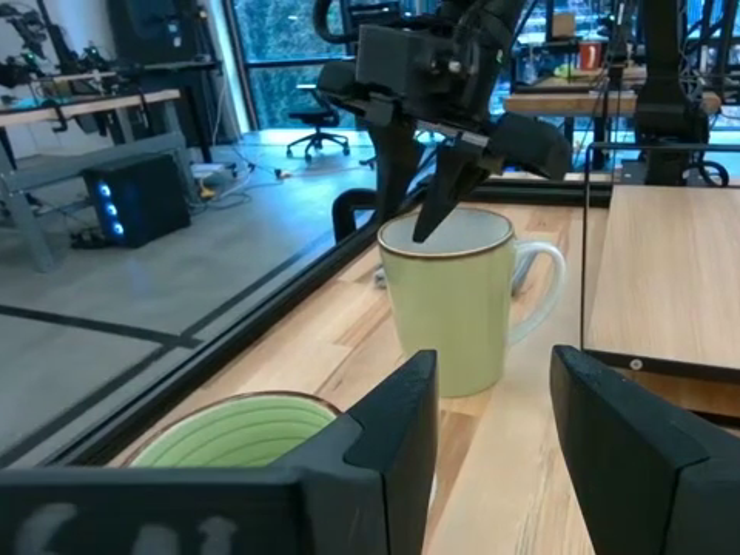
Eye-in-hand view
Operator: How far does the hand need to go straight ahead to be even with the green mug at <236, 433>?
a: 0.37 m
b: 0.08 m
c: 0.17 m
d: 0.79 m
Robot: b
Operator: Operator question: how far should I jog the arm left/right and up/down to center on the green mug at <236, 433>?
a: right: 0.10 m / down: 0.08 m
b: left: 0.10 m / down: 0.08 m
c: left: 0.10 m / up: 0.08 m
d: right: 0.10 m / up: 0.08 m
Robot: b
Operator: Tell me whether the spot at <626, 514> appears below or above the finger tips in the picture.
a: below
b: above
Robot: a
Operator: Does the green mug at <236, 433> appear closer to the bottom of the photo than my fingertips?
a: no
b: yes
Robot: b
